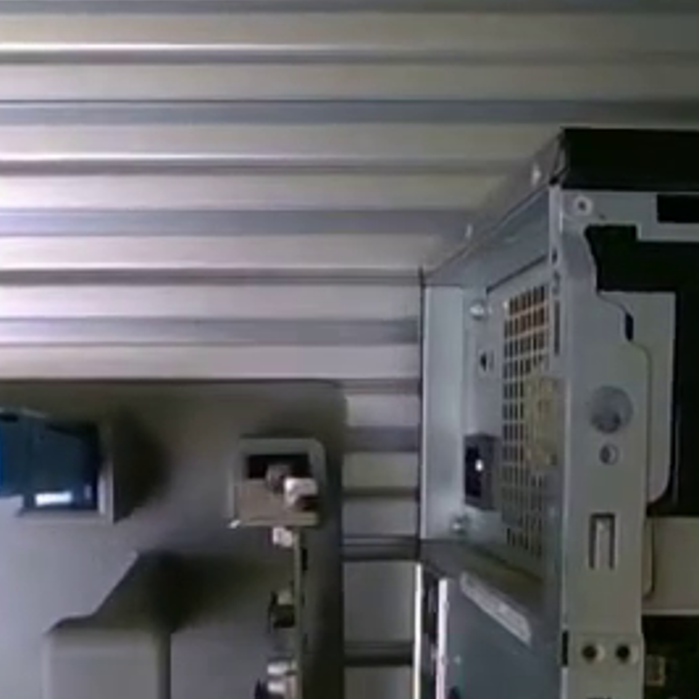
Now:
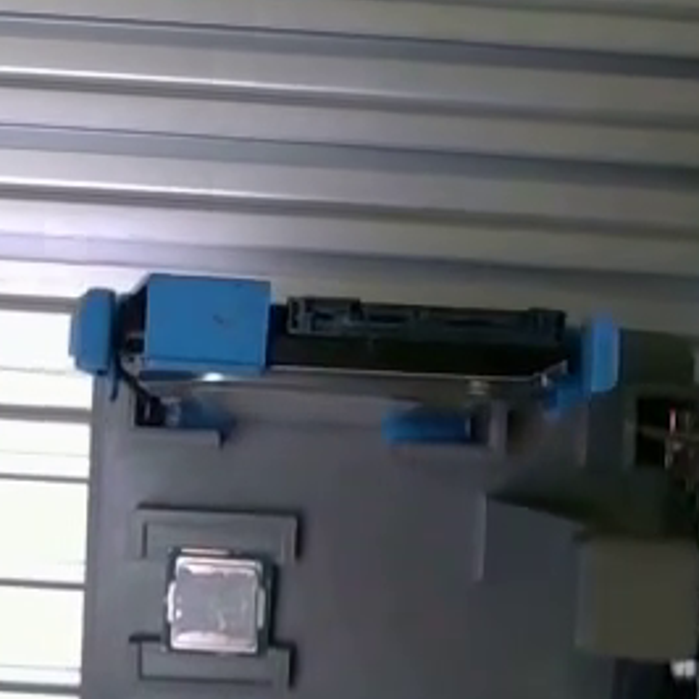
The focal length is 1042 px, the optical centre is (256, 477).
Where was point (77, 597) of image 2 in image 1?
out of view
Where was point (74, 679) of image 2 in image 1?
out of view
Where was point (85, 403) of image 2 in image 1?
out of view
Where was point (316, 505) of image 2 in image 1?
out of view
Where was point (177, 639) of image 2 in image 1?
out of view
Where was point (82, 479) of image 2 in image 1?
out of view
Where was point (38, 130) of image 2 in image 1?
out of view
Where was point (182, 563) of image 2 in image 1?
out of view
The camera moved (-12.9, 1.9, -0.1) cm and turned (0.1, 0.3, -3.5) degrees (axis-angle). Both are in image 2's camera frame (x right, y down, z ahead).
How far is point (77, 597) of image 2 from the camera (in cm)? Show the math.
In image 1: out of view, so can't triangulate
Depth by eye ≈ 38.1 cm
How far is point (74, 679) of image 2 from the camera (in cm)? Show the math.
In image 1: out of view, so can't triangulate
Depth by eye ≈ 38.2 cm
